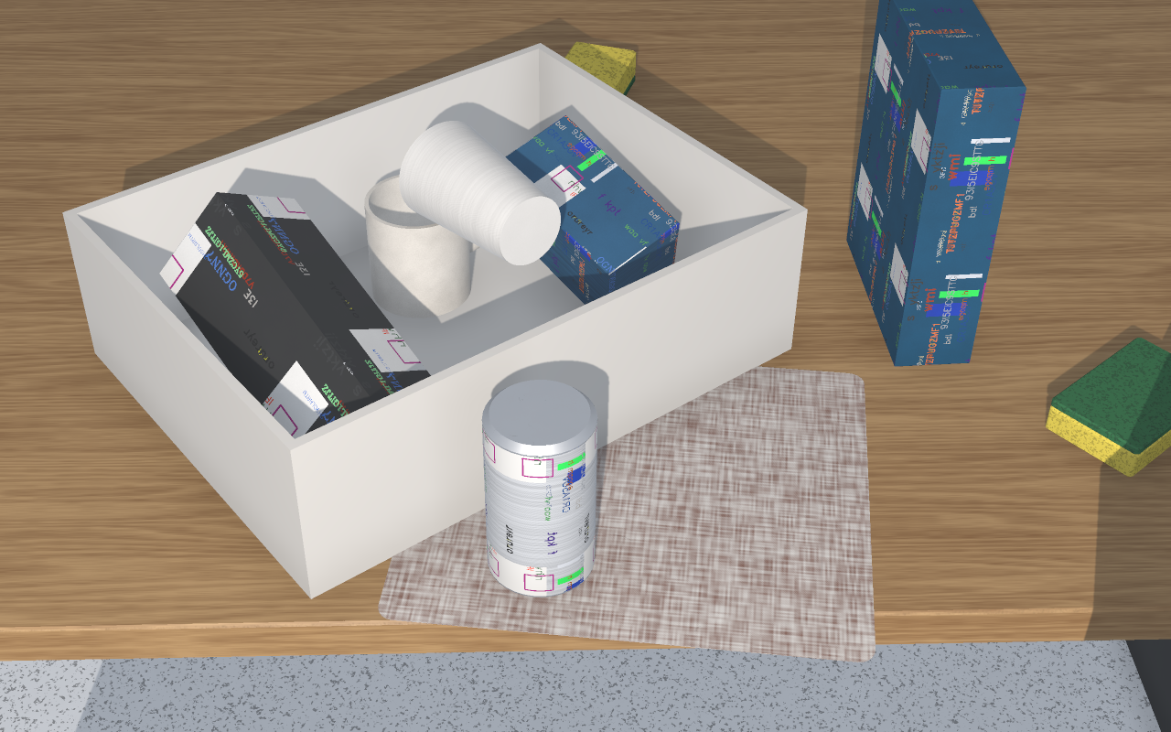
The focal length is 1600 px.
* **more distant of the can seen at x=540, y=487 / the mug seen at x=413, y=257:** the mug
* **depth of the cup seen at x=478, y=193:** 1.057 m
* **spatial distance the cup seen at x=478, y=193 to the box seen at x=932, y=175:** 0.298 m
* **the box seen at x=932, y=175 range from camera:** 1.041 m
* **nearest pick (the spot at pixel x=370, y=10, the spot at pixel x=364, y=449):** the spot at pixel x=364, y=449
